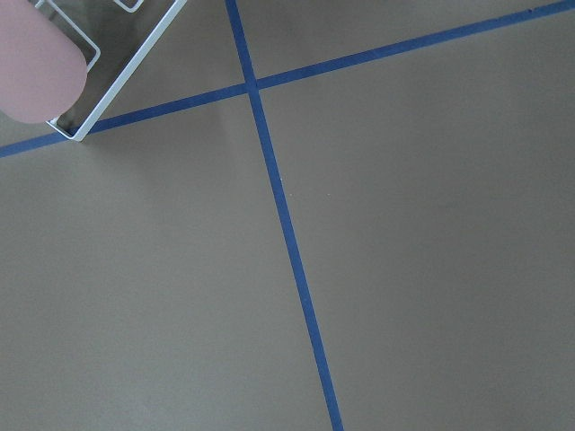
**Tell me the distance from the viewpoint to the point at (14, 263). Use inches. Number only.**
15.6

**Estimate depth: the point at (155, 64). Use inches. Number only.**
15.3

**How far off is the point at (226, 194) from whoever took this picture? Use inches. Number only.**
15.4

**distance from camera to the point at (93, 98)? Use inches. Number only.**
15.3

